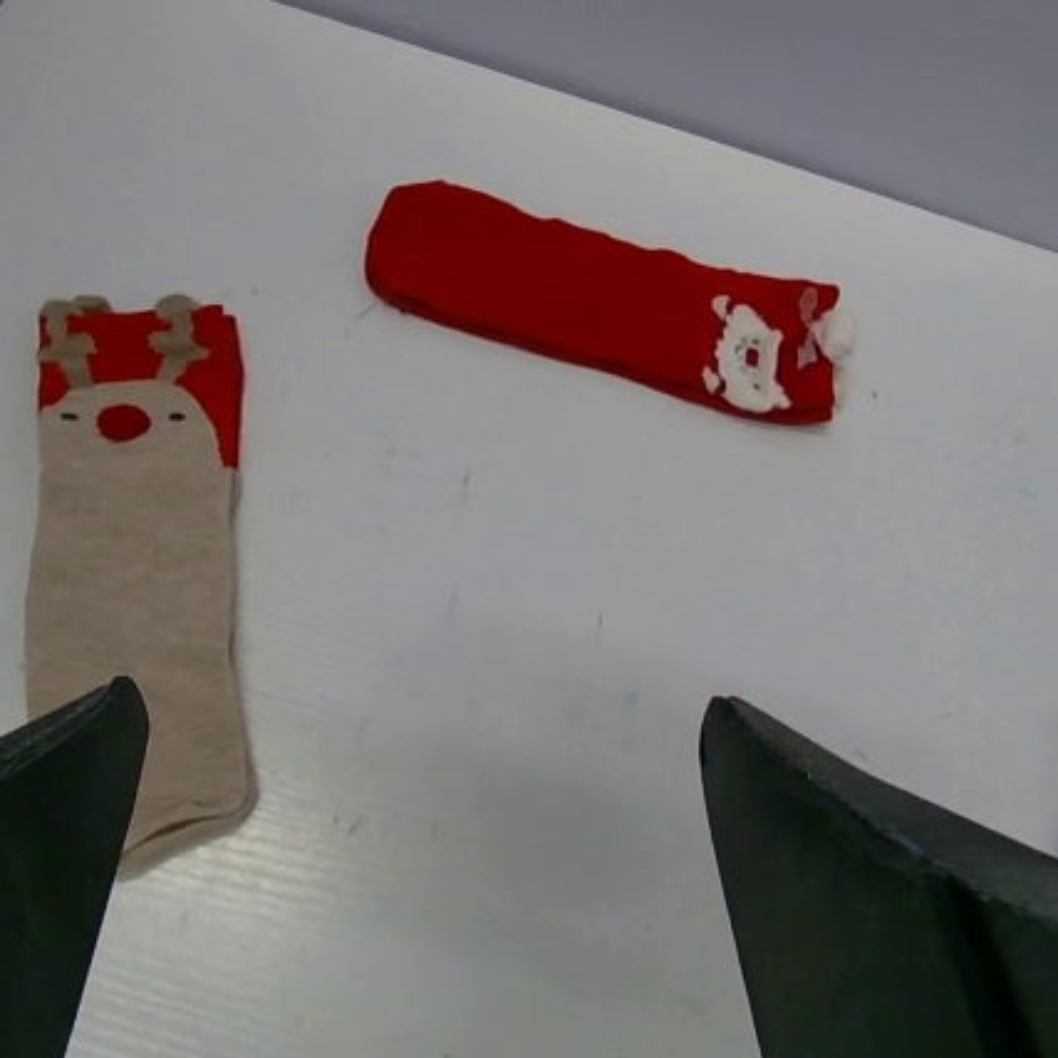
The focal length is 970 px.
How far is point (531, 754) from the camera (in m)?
0.393
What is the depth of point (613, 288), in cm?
48.0
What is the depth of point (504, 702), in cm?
40.0
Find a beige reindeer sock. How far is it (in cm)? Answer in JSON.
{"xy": [142, 387], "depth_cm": 41.2}
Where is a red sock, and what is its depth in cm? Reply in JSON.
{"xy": [737, 343], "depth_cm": 47.9}
